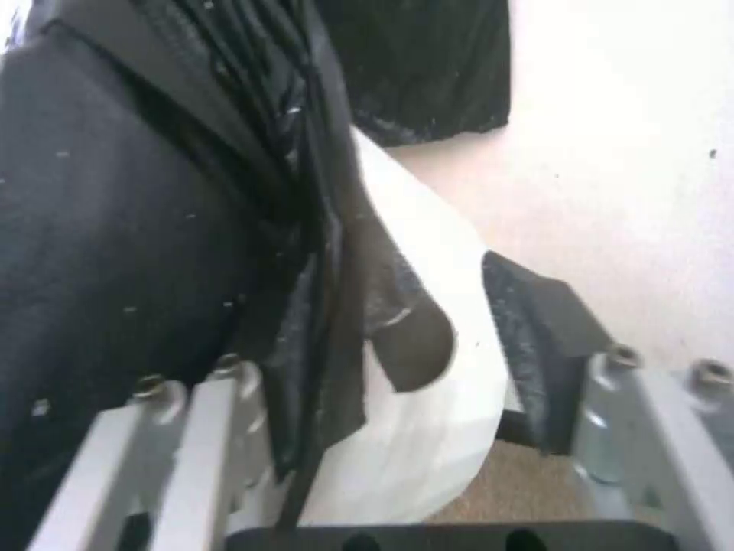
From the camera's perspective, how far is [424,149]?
1.288 ft

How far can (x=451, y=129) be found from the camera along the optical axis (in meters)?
0.361

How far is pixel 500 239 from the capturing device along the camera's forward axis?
1.385ft

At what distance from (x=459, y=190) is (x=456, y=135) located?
55 mm

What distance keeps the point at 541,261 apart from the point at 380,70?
0.239 meters

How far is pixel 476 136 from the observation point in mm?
364

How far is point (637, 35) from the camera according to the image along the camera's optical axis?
27.4 cm

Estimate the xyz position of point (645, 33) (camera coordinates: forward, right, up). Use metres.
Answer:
(0.272, 0.205, 0.134)

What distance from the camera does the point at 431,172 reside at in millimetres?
406

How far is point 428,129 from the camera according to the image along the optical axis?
0.366 m

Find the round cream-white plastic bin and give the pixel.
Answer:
(451, 421)

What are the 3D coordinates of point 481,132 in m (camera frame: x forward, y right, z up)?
(0.356, 0.109, 0.103)

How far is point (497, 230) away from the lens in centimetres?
41.7

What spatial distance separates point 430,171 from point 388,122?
67 mm
